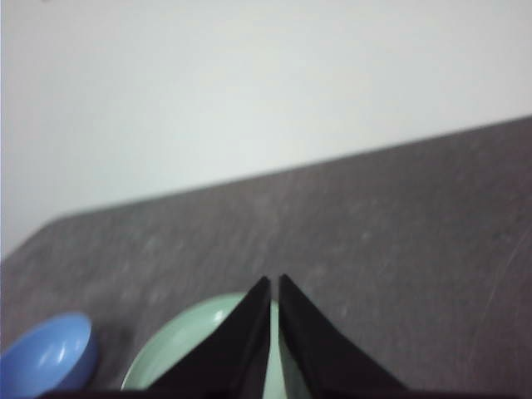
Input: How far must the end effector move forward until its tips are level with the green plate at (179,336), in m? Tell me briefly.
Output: It's 0.265 m.
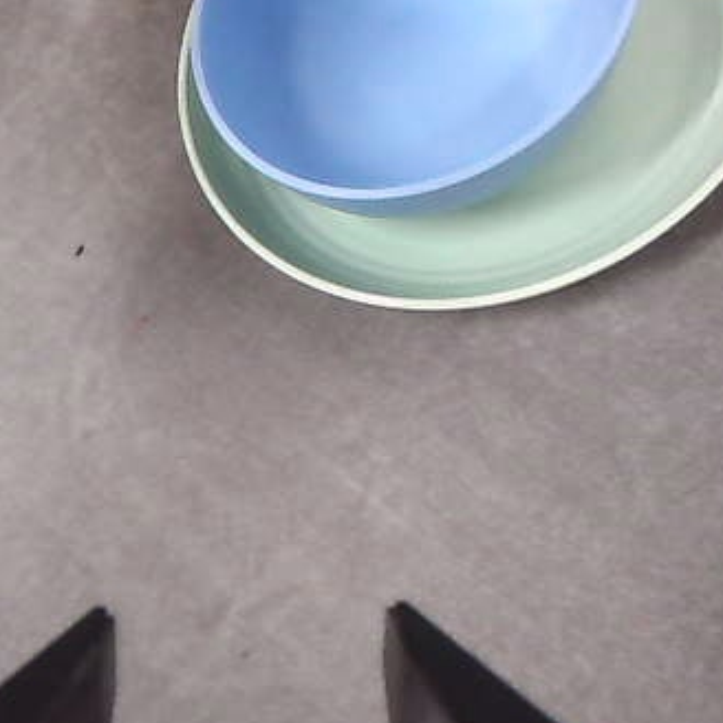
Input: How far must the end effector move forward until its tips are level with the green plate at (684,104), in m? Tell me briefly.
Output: It's 0.222 m.
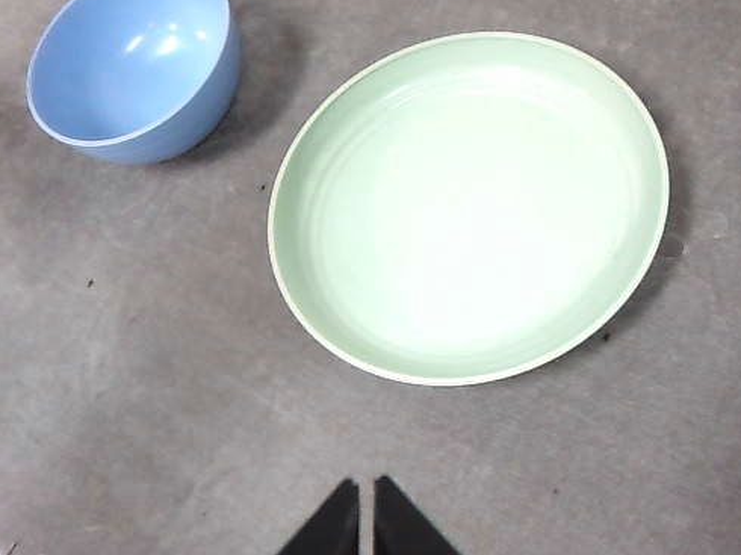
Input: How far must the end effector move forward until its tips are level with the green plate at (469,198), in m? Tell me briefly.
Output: It's 0.263 m.
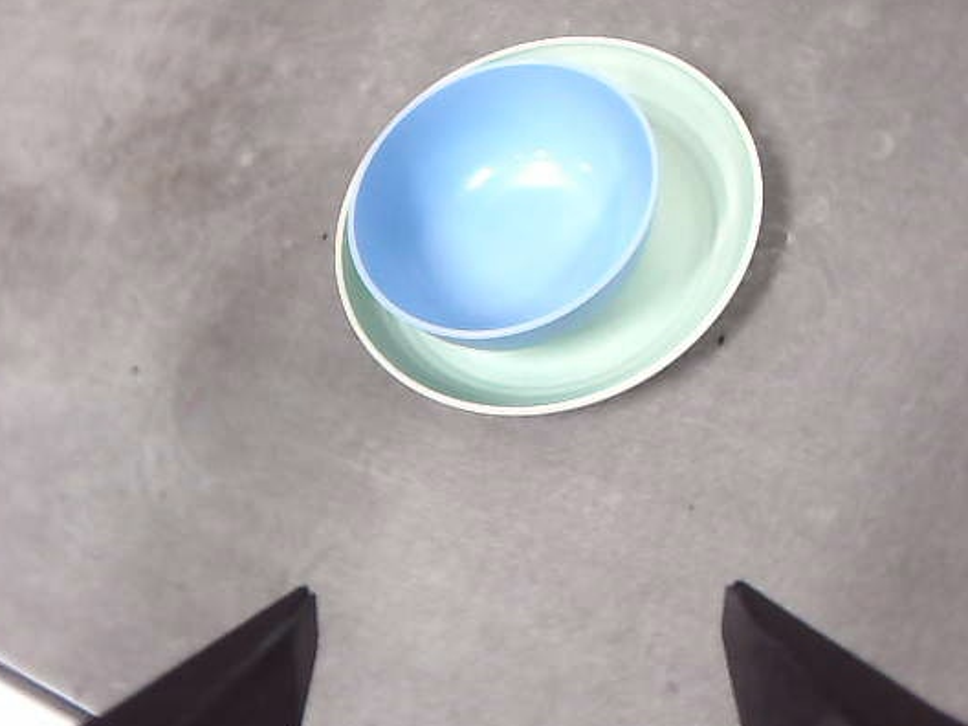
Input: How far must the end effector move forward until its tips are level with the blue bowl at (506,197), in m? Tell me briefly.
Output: It's 0.324 m.
